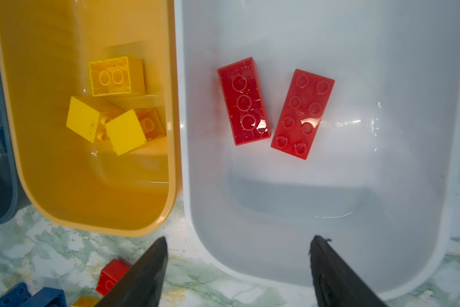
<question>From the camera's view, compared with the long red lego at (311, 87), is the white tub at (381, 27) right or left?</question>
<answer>Right</answer>
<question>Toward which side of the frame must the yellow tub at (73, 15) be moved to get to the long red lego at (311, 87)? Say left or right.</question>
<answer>Right</answer>
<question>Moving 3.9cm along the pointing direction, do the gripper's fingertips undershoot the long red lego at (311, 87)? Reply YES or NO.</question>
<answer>YES</answer>
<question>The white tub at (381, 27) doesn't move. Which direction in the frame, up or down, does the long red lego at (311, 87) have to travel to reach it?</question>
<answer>Up</answer>
